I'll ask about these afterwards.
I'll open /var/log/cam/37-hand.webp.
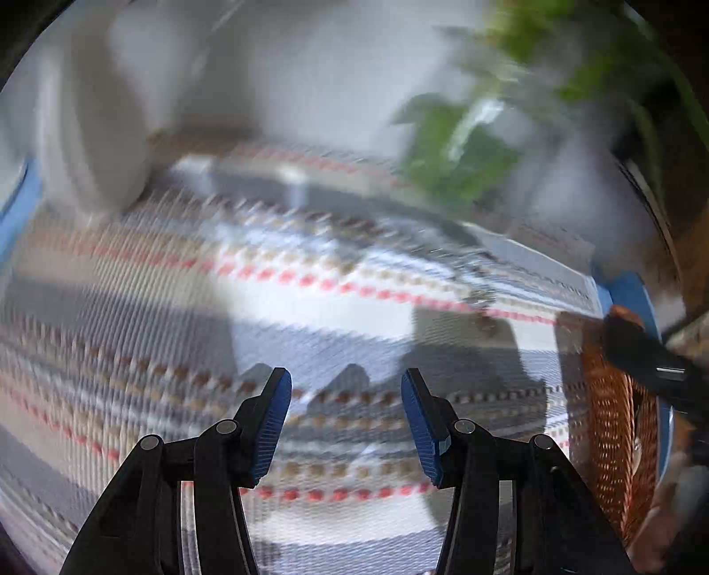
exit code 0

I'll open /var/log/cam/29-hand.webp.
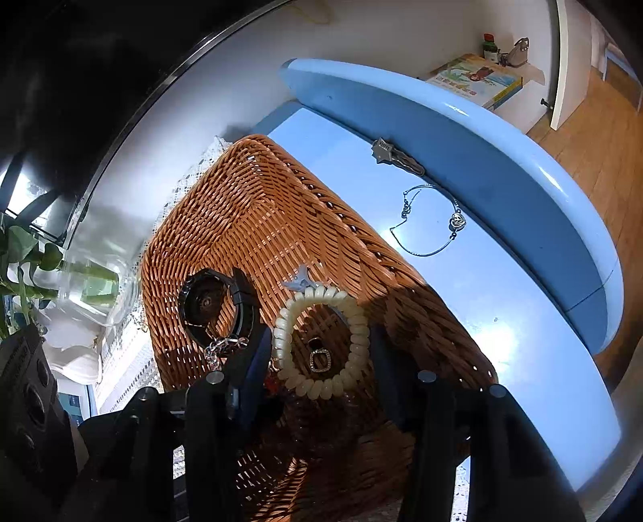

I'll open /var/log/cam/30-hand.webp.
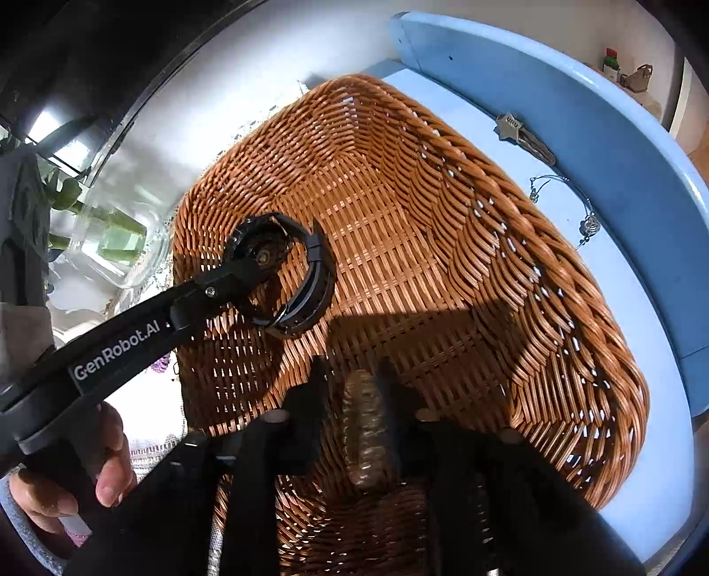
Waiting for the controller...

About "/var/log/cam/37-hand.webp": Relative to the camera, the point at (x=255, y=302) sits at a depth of 15.6 centimetres.
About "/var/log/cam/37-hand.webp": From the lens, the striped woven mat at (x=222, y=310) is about 14.8 centimetres away.
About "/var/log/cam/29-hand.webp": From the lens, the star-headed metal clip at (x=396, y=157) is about 19.5 centimetres away.
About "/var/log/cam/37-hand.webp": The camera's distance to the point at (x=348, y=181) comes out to 22.4 centimetres.
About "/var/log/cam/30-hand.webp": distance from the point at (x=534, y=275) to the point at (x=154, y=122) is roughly 41.4 centimetres
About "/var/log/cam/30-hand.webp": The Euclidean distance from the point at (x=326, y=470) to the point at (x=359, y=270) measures 11.9 centimetres.
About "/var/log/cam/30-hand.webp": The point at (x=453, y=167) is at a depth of 10.5 centimetres.
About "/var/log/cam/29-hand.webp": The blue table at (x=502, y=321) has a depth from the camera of 12.6 centimetres.
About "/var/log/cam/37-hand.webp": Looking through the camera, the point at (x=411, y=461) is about 13.8 centimetres away.
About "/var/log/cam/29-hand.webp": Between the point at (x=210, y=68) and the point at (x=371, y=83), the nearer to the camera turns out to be the point at (x=371, y=83).
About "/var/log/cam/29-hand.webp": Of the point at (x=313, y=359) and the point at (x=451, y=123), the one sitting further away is the point at (x=313, y=359).
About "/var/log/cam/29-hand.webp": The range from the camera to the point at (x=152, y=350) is 28.0 centimetres.
